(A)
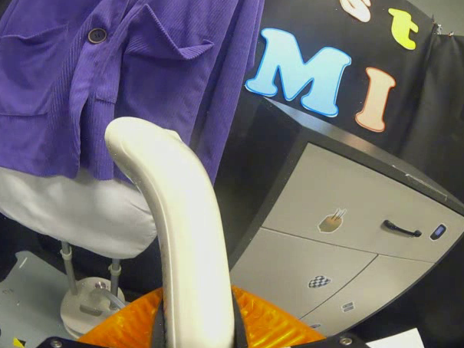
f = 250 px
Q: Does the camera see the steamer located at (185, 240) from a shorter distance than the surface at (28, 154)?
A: yes
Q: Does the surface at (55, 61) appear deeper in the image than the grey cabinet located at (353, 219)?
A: no
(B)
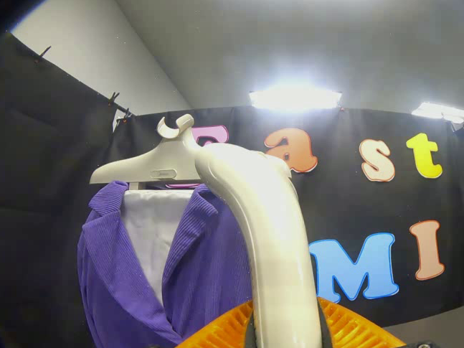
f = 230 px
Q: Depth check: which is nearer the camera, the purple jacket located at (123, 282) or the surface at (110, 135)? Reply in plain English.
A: The purple jacket located at (123, 282) is closer to the camera.
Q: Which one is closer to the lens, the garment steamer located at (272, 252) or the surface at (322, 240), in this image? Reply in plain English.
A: Going with the garment steamer located at (272, 252).
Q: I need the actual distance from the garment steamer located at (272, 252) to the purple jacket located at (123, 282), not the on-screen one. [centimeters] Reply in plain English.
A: It comes to 28.7 centimeters.
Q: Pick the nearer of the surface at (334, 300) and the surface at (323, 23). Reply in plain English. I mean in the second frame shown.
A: Should be the surface at (334, 300).
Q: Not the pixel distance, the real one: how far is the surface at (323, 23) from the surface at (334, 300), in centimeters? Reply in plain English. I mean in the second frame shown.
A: My estimate is 258.8 centimeters.
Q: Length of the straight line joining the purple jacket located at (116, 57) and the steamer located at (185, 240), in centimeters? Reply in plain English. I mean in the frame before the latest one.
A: It's about 23.3 centimeters.
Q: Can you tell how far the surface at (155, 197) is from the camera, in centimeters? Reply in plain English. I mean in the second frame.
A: 35.1 centimeters from the camera.
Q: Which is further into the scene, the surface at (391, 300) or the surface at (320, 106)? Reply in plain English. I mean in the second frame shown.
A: The farther one is the surface at (320, 106).
